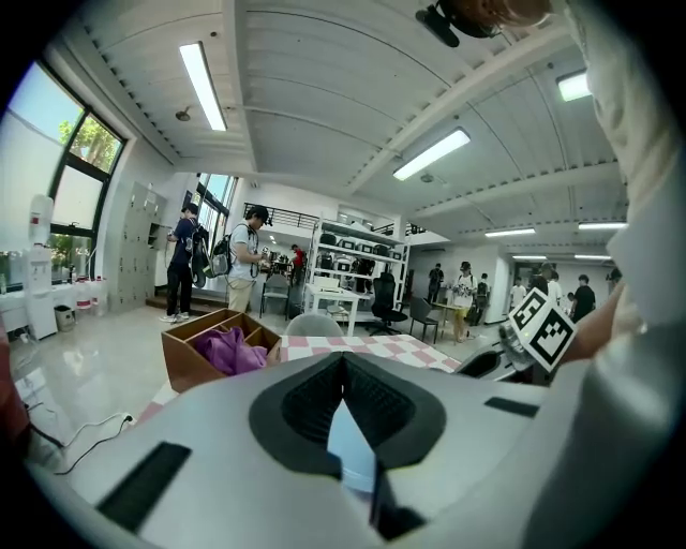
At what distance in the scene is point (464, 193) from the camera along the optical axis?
2551mm

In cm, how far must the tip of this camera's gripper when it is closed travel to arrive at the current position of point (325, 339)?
49.5

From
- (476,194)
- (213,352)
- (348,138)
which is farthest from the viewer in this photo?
(476,194)

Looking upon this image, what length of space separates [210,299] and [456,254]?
677.0cm

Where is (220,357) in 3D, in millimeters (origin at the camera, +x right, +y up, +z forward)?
(-172, -119, 182)

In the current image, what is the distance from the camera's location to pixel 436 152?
1434mm

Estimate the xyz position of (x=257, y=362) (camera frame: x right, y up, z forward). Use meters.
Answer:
(-0.128, -0.136, 0.212)

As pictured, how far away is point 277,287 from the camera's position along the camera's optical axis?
2.988 metres

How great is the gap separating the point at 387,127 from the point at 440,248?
475.5 cm

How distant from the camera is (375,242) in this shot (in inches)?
144.81

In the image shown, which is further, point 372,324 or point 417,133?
point 372,324

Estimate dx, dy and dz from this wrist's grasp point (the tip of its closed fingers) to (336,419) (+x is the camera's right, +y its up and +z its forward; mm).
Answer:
(-18, -195, 110)

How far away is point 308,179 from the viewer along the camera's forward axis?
3.039m

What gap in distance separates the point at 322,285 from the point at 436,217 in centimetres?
359.6

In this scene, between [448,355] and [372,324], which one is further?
[372,324]

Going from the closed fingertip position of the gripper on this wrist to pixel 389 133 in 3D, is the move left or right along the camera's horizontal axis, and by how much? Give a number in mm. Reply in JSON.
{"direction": "right", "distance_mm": 624}

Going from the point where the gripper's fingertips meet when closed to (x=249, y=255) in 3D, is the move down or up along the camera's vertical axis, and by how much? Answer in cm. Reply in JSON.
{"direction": "up", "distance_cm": 22.8}

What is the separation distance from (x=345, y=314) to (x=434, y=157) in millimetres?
2347

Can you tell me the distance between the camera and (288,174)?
2.916 metres

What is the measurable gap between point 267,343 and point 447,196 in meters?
3.907

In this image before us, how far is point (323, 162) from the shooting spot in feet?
8.445

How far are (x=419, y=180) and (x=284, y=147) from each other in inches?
96.44

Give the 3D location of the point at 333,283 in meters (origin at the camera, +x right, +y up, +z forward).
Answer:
(-0.120, -0.149, 2.441)

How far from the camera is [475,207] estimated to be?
2.832m

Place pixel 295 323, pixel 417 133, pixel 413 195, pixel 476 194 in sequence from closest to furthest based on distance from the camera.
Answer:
pixel 295 323 < pixel 417 133 < pixel 476 194 < pixel 413 195

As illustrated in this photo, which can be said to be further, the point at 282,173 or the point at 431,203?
the point at 431,203

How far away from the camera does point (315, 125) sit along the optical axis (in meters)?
1.726
